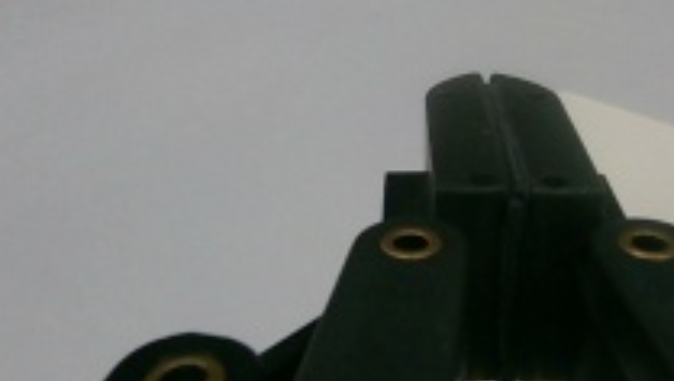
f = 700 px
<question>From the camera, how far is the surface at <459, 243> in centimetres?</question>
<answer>approx. 7.7 cm</answer>
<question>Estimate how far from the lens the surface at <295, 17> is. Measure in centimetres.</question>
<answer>approx. 31.4 cm</answer>
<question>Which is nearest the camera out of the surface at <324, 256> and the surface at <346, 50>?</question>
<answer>the surface at <324, 256></answer>
